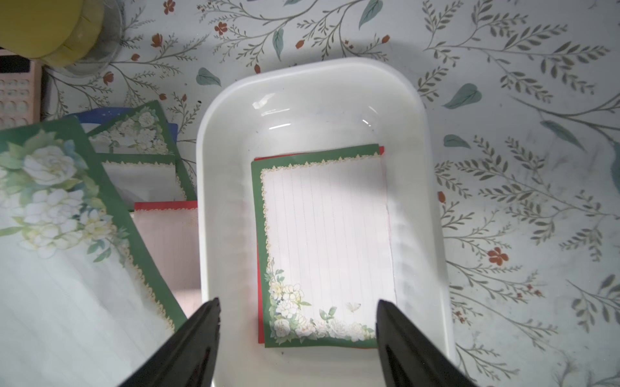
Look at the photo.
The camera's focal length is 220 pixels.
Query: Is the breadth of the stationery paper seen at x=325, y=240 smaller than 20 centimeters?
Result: yes
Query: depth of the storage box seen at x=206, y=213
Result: The estimated depth of the storage box seen at x=206, y=213 from the camera is 16.7 centimeters.
